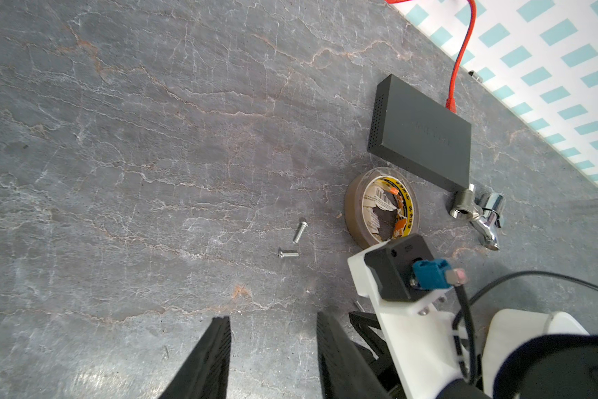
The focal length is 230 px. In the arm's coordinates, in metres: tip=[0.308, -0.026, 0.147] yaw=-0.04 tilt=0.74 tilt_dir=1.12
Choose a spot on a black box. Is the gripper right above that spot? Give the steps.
Black box: pixel (419, 135)
Where the gripper would land: (221, 284)
Offset right in the image ~ 0.248 m
Offset up in the image ~ 0.170 m
Image right, in the arm's axes = (cos(yaw), sin(yaw)) = (cos(-0.04), sin(-0.04)) = (0.999, -0.040)
Image up, in the arm's axes = (-sin(yaw), cos(yaw)) = (0.040, 0.999)
Move = offset right * image right + offset up * image up = 0.248 * (0.999, -0.040) + 0.170 * (0.040, 0.999) = (0.255, 0.160) m
New position = tip + move = (0.308, -0.026) + (0.255, 0.160) = (0.563, 0.134) m
Distance to move = sqrt(0.255**2 + 0.160**2) = 0.301 m
Lined up (within 0.02 m)? 0.301 >= 0.02, so no
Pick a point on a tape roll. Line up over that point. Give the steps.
Tape roll: pixel (392, 225)
Where the gripper would land: (221, 284)
Offset right in the image ~ 0.217 m
Offset up in the image ~ 0.061 m
Image right, in the arm's axes = (cos(yaw), sin(yaw)) = (cos(-0.04), sin(-0.04)) = (0.999, -0.040)
Image up, in the arm's axes = (-sin(yaw), cos(yaw)) = (0.040, 0.999)
Move = offset right * image right + offset up * image up = 0.217 * (0.999, -0.040) + 0.061 * (0.040, 0.999) = (0.219, 0.052) m
New position = tip + move = (0.308, -0.026) + (0.219, 0.052) = (0.527, 0.026) m
Distance to move = sqrt(0.219**2 + 0.052**2) = 0.225 m
Lined up to begin with (within 0.02 m)? 0.225 >= 0.02, so no
